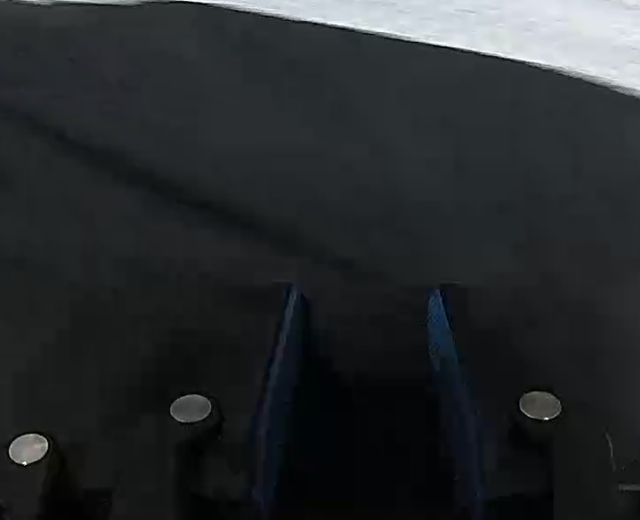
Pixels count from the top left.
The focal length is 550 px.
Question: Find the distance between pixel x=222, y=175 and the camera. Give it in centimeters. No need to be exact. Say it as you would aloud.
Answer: fourteen centimetres

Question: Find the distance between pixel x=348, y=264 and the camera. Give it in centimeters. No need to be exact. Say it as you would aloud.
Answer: fourteen centimetres

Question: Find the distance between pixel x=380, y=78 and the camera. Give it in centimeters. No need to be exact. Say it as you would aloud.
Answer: fifteen centimetres

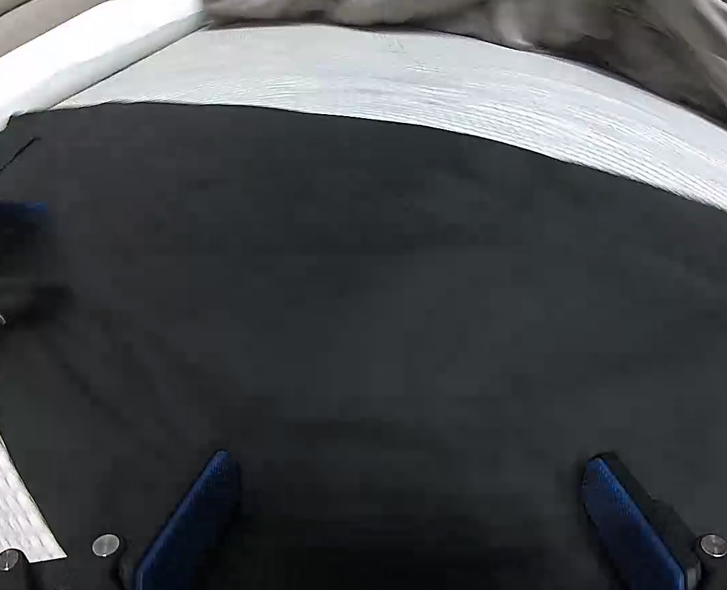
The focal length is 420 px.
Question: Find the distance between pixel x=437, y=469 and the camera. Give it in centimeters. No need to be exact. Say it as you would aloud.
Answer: ten centimetres

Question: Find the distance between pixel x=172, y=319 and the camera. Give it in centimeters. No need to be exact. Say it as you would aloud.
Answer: fourteen centimetres

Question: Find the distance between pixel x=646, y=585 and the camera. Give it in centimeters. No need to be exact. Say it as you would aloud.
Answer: five centimetres

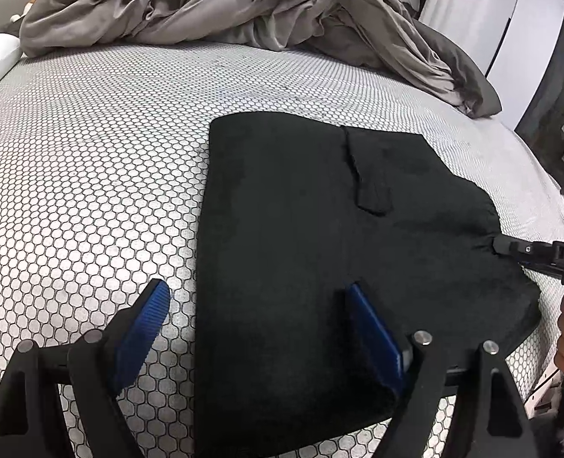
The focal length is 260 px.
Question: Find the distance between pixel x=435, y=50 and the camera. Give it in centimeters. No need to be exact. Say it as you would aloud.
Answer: seventy centimetres

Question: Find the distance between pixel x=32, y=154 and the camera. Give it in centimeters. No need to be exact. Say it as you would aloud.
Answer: eighteen centimetres

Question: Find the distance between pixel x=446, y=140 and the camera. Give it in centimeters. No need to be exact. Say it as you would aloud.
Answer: forty-nine centimetres

